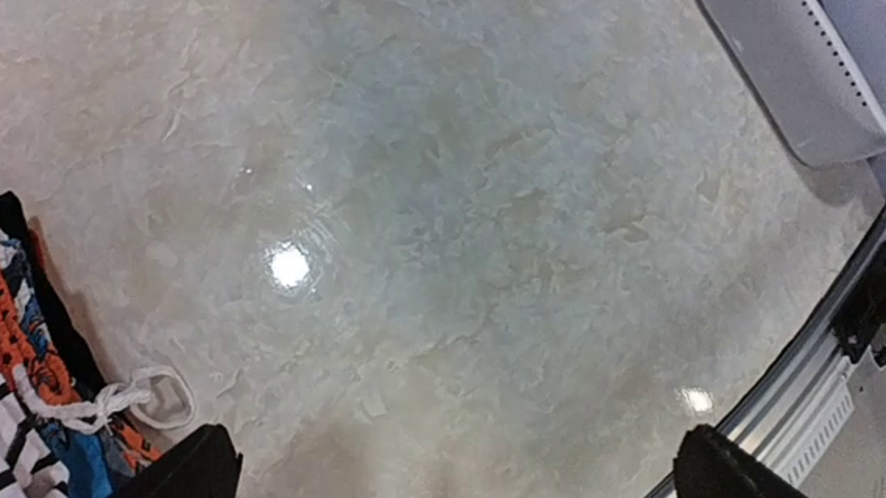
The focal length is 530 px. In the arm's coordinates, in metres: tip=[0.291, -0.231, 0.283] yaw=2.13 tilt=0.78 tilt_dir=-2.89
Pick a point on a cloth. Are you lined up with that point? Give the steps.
Cloth: pixel (41, 472)
Where the gripper would land if it went straight down: (339, 379)
Error right in the image: about -0.148 m
Error up in the image: about -0.046 m
Image right, in the arm's axes = (cos(yaw), sin(yaw)) = (cos(2.13), sin(2.13)) = (-0.531, 0.848)
Image up, in the arm's axes = (-sin(yaw), cos(yaw)) = (-0.848, -0.531)
Move = error right * image right + error up * image up = -0.148 * (-0.531, 0.848) + (-0.046) * (-0.848, -0.531) = (0.118, -0.101) m
New position = tip + move = (0.291, -0.231) + (0.118, -0.101) = (0.409, -0.332) m
Length of the move = sqrt(0.118^2 + (-0.101)^2) = 0.155 m
Lined up (within 0.02 m)? 0.155 >= 0.02, so no
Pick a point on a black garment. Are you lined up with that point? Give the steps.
Black garment: pixel (2, 210)
Where the gripper would land if it went straight down: (339, 379)
Error right in the image: about -0.244 m
Error up in the image: about 0.088 m
Image right, in the arm's axes = (cos(yaw), sin(yaw)) = (cos(2.13), sin(2.13)) = (-0.531, 0.848)
Image up, in the arm's axes = (-sin(yaw), cos(yaw)) = (-0.848, -0.531)
Move = error right * image right + error up * image up = -0.244 * (-0.531, 0.848) + 0.088 * (-0.848, -0.531) = (0.055, -0.254) m
New position = tip + move = (0.291, -0.231) + (0.055, -0.254) = (0.346, -0.485) m
Length of the move = sqrt(0.055^2 + (-0.254)^2) = 0.260 m
Lined up (within 0.02 m)? 0.260 >= 0.02, so no
